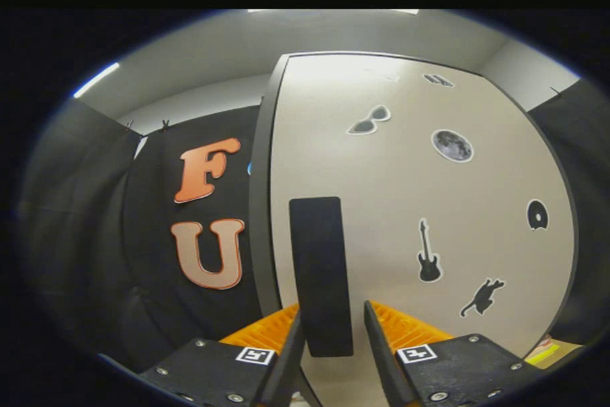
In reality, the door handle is 3 cm wide.
